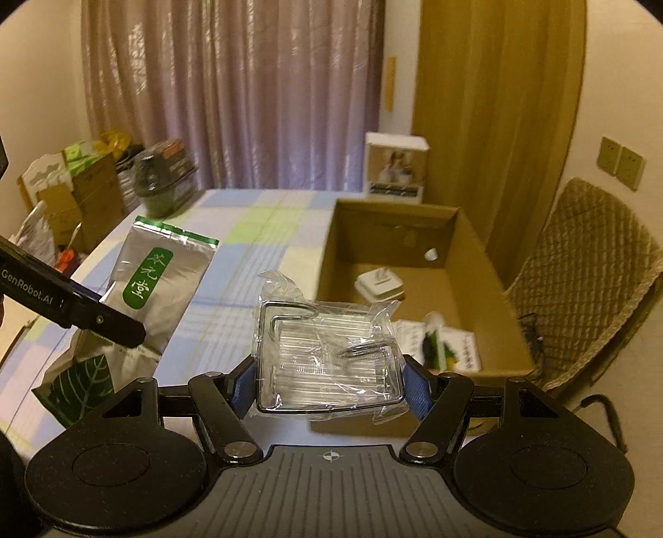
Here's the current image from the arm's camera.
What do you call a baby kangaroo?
A joey
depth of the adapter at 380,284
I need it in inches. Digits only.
19.2
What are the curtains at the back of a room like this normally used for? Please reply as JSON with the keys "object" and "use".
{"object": "curtains", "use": "blocking light and giving privacy"}
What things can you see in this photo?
There is a table with a checked cloth, an open cardboard box, a silver and green pouch, a clear plastic-wrapped item, a covered chair, curtains and a black gripper.
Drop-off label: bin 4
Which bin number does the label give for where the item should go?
The label says it should go in bin 4.
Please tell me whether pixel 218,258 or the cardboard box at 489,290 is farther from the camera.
pixel 218,258
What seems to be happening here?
A gripper is holding a plastic-wrapped item in front of an open box, perhaps to pack or unpack it.
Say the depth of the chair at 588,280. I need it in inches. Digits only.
21.9
